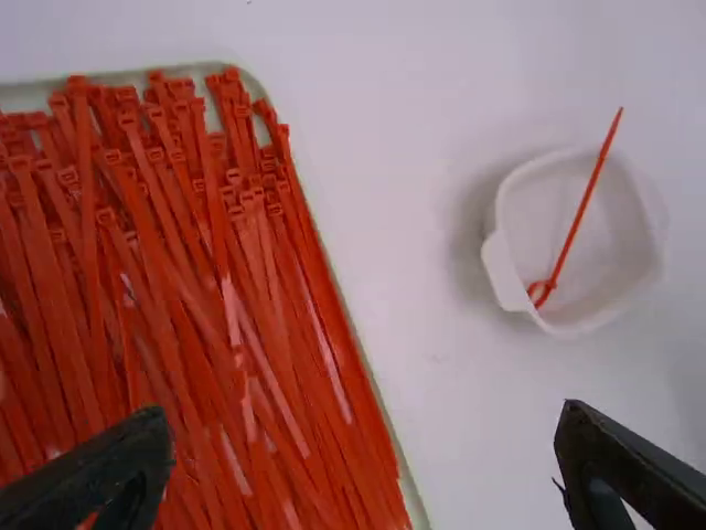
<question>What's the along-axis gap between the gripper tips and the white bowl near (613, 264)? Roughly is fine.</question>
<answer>311 mm</answer>
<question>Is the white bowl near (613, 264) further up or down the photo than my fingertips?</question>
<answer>up</answer>
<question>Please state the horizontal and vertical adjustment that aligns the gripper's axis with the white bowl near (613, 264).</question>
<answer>right by 248 mm and down by 109 mm</answer>
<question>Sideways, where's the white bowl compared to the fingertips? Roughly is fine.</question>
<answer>right by 248 mm</answer>
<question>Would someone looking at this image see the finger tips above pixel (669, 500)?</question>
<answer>yes</answer>
